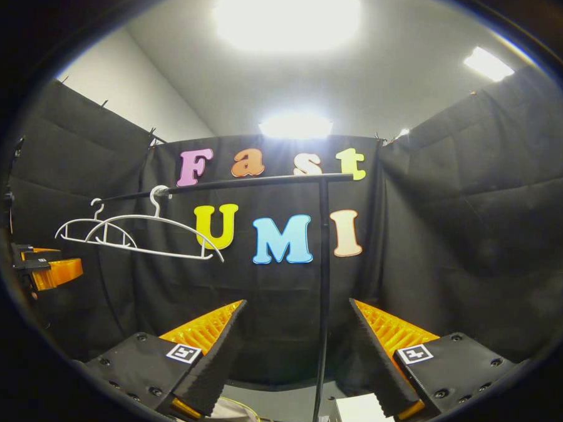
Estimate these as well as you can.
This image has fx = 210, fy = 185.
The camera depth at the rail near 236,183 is 410 mm.
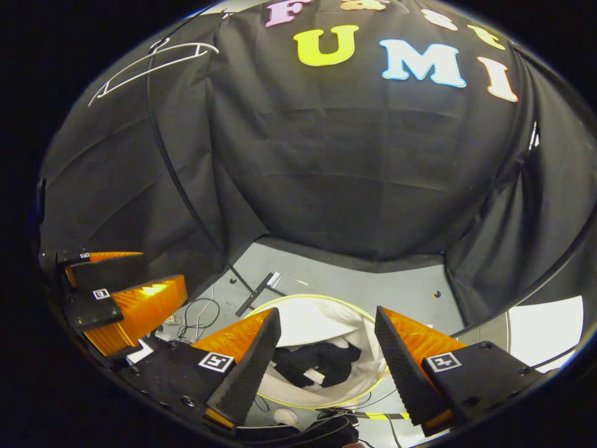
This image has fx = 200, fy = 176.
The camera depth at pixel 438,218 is 812 mm.
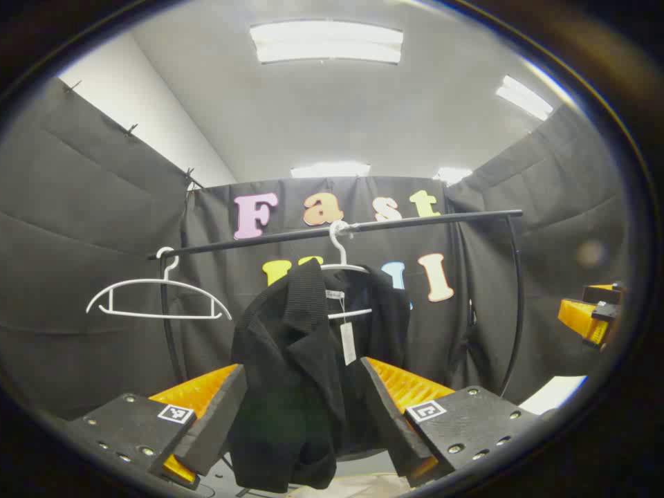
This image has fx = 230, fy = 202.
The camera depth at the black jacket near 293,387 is 258 mm.
